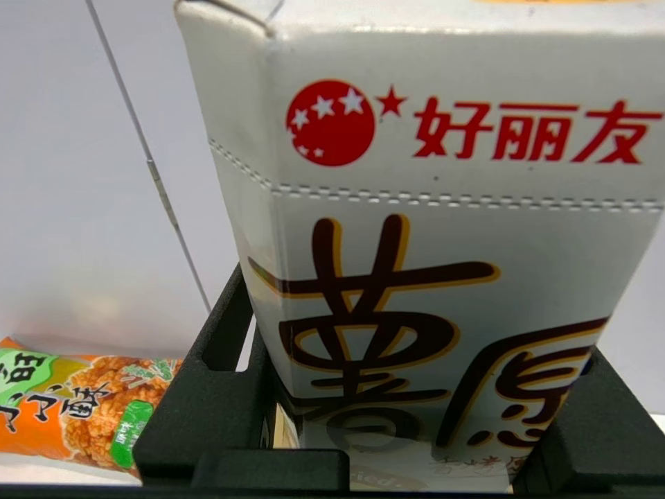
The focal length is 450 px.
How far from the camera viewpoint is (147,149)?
0.26m

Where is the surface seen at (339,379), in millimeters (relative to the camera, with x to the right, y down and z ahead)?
(1, 20, 68)

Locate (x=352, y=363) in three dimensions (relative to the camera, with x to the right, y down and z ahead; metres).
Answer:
(0.003, 0.017, 0.066)

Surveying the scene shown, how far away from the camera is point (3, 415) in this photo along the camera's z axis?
1.068 ft

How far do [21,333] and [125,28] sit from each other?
0.32m

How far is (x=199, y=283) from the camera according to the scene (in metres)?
0.33

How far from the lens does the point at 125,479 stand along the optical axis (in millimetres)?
326

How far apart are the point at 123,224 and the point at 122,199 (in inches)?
0.84

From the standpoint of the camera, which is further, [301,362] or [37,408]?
[37,408]

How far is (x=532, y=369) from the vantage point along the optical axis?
6.1 cm

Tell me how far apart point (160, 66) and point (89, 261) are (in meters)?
0.17

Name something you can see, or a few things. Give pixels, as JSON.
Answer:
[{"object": "carton", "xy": [447, 228]}]

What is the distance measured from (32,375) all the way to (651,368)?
44.9 cm

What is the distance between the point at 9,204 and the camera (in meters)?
0.31

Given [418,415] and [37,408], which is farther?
[37,408]

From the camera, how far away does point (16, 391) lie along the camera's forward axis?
1.097 ft

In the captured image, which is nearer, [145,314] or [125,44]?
[125,44]

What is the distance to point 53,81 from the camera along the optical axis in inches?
9.64
